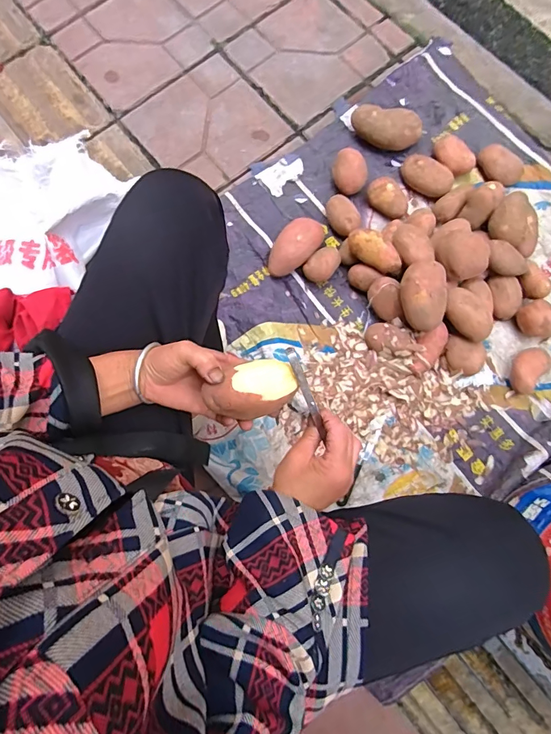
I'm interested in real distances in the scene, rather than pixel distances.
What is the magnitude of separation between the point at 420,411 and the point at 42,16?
1.290 m

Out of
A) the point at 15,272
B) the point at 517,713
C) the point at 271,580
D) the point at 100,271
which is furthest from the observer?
the point at 15,272

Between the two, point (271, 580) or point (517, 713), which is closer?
point (271, 580)

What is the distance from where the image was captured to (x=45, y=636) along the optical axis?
0.603ft

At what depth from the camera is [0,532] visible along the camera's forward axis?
200 mm

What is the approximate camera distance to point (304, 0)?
0.986 metres

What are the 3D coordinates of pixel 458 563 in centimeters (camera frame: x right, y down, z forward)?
(18.5, 19.9, 41.1)

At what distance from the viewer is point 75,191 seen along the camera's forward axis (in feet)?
2.684

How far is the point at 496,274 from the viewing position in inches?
31.77

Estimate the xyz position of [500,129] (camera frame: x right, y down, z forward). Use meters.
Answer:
(0.499, -0.529, 0.905)

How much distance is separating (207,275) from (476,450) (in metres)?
0.623

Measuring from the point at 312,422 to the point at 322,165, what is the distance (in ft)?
2.263

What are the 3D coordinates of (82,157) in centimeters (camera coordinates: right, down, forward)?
(-37.4, -40.5, 78.7)

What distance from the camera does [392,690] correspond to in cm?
67.6

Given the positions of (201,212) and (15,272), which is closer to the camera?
(201,212)

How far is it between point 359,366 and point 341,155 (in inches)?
17.44

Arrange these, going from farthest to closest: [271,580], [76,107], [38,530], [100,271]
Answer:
[76,107]
[100,271]
[271,580]
[38,530]

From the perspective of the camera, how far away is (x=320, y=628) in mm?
378

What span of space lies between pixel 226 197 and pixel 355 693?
3.298 ft

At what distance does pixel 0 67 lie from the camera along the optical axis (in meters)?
0.953

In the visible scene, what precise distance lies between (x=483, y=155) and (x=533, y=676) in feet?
3.268

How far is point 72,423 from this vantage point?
400 millimetres

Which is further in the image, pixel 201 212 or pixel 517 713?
pixel 517 713
